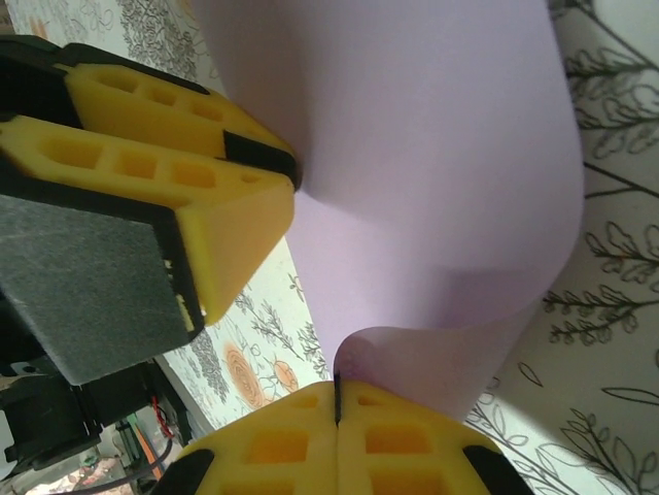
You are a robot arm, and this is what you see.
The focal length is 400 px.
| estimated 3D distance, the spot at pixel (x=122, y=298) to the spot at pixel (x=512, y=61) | 84 millimeters |
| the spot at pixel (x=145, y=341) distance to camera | 91 millimeters |
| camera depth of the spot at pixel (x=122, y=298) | 81 millimeters |
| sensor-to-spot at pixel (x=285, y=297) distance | 154 millimeters |
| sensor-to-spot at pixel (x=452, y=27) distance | 70 millimeters |
